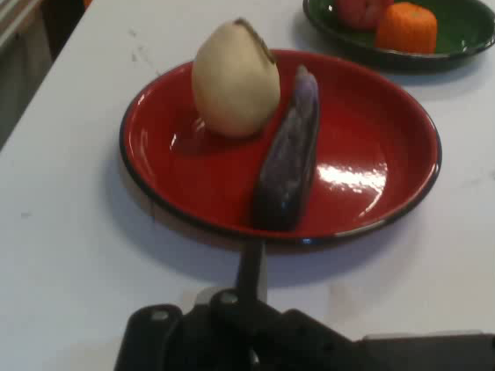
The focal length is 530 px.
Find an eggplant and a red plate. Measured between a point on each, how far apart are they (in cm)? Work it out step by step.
Eggplant: pixel (282, 188), depth ≈ 35.2 cm
Red plate: pixel (378, 149), depth ≈ 44.6 cm
Offset in the image plane ≈ 8.5 cm
Depth offset = 44.6 - 35.2 = 9.4 cm
Distance = √(offset in the image plane² + depth offset²) = √(8.5² + 9.4²) = 12.7 cm
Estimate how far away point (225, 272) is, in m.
0.338
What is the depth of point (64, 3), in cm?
113.7
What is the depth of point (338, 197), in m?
0.397
